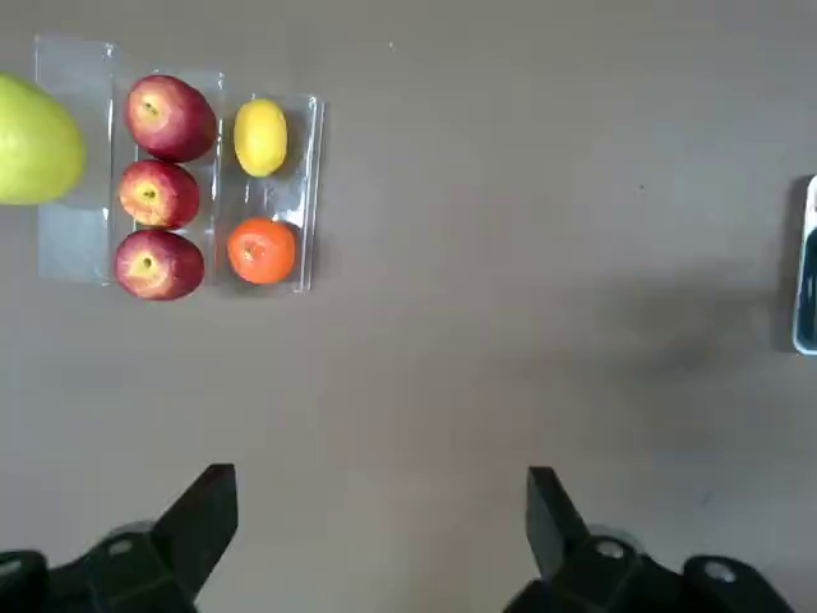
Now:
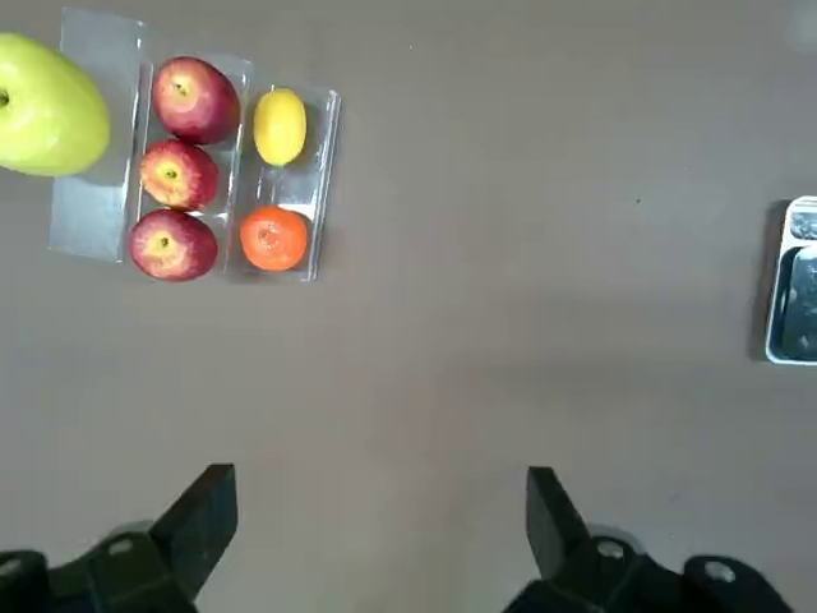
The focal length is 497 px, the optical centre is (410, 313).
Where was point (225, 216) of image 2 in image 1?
[212, 231]
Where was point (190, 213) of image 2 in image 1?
[174, 232]
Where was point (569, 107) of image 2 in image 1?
[561, 94]
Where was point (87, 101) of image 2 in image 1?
[56, 128]
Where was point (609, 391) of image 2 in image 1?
[621, 391]
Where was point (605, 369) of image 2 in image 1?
[616, 368]
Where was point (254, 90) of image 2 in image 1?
[231, 102]
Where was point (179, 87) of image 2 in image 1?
[149, 107]
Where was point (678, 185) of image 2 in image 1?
[685, 168]
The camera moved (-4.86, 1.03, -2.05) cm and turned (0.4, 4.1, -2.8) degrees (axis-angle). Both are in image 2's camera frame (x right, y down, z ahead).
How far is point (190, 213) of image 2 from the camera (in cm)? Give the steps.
In image 1: (174, 232)
Lens distortion: small
With the camera's turn undone = (174, 232) rotated by (-0.4, -4.1, 2.8) degrees = (134, 220)
Parallax in x = 134 − 190 = -56 px
Pixels from centre = 134 − 410 = -276 px
Depth = (focal length × move right − pixels from centre × move ahead) / parallax = (497 × (-4.86) − (-276) × (-2.05)) / (-56) = (-2415.42 − 565.8) / (-56) = -2981.22 / (-56) = 53.2 cm
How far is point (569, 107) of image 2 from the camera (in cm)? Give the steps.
In image 1: (561, 94)
Lens distortion: small
With the camera's turn undone = (561, 94) rotated by (-0.4, -4.1, 2.8) degrees = (533, 109)
Parallax in x = 533 − 569 = -36 px
Pixels from centre = 533 − 410 = 123 px
Depth = (focal length × move right − pixels from centre × move ahead) / parallax = (497 × (-4.86) − 123 × (-2.05)) / (-36) = (-2415.42 − (-252.15)) / (-36) = -2163.27 / (-36) = 60.1 cm
